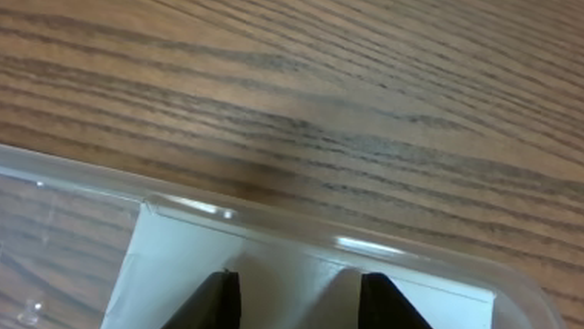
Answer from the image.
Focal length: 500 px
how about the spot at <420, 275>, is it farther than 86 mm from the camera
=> yes
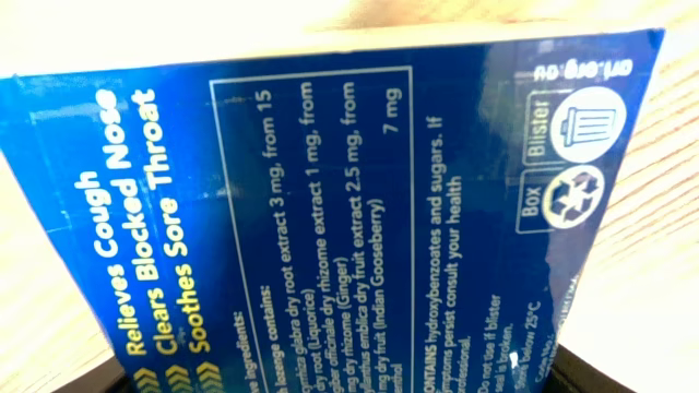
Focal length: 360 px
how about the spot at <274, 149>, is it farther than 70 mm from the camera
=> no
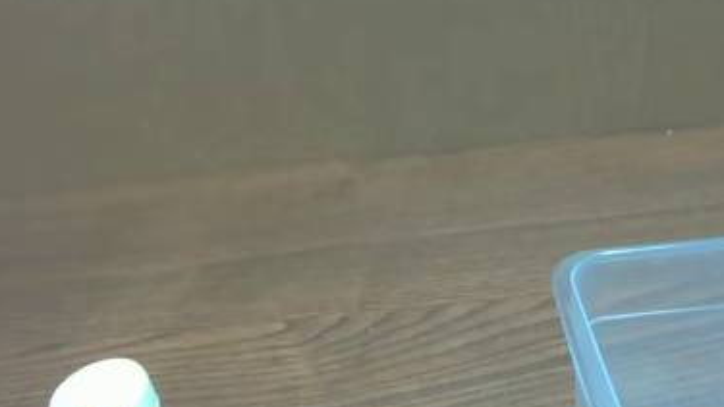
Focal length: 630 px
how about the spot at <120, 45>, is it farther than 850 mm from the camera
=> no
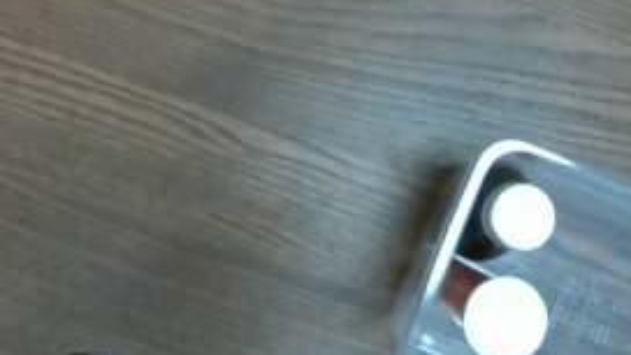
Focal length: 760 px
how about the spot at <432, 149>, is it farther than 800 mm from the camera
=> no
